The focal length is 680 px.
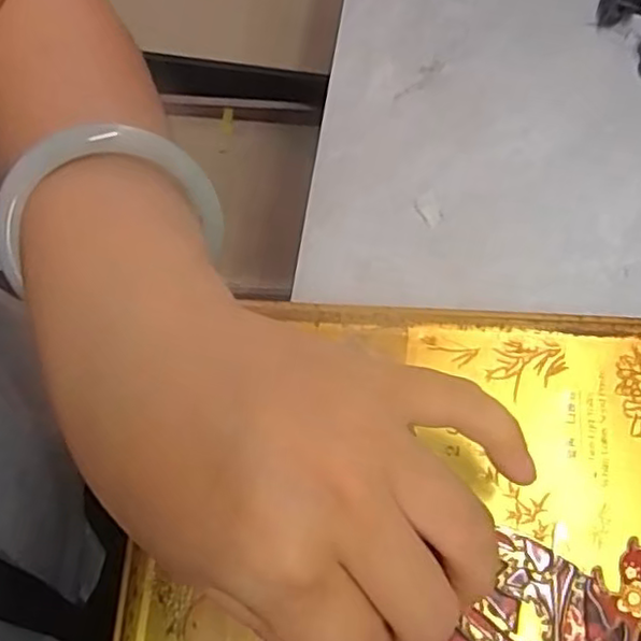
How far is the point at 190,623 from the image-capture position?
0.202 meters

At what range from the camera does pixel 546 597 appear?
0.196 metres

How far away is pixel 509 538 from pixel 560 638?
0.031 metres

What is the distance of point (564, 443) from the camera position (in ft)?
0.688

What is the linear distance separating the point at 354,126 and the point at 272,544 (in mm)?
176

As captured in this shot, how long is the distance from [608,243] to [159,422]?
0.172 metres

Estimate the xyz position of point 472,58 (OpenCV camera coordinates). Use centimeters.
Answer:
(6.1, -10.5, 27.1)

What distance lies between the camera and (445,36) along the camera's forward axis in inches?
10.80

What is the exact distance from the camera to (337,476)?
0.475 feet

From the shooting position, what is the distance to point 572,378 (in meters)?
0.216

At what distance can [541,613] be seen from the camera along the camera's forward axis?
19.5 cm

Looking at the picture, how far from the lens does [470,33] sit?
0.274 metres

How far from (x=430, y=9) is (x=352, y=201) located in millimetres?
91

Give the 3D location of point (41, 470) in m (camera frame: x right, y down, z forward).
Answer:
(-0.141, 0.077, 0.349)

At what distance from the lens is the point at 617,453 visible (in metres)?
0.207

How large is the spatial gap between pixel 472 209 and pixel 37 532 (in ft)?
0.867

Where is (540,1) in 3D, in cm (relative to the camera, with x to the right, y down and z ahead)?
(9.0, -12.9, 27.5)

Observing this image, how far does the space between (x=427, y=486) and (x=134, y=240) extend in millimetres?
100
